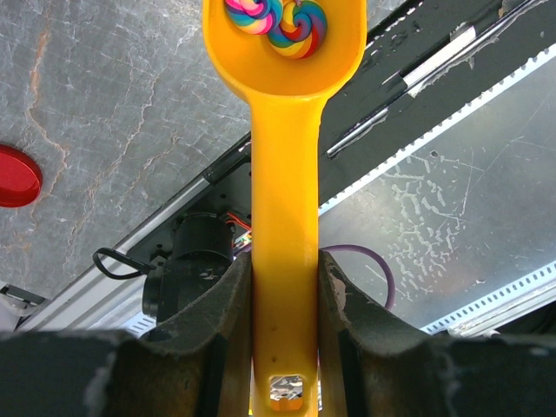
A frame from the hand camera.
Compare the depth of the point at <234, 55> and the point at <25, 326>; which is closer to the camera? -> the point at <234, 55>
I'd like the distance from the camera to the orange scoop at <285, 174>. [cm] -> around 12.5cm
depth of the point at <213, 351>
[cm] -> around 6.2cm
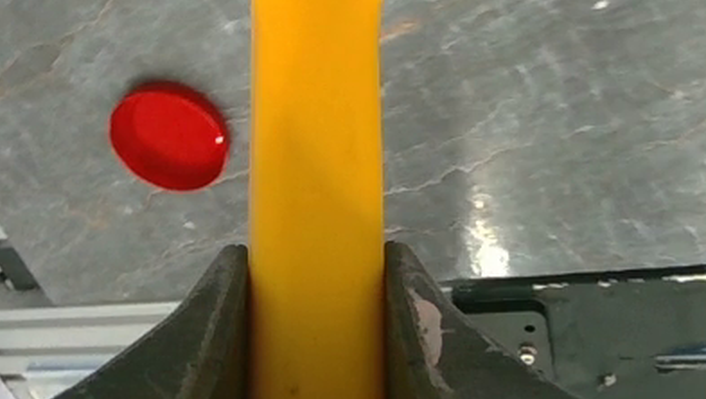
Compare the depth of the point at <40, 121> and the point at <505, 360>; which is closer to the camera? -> the point at <505, 360>
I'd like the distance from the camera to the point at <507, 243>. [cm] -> around 42.9cm
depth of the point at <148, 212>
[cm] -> around 45.9cm
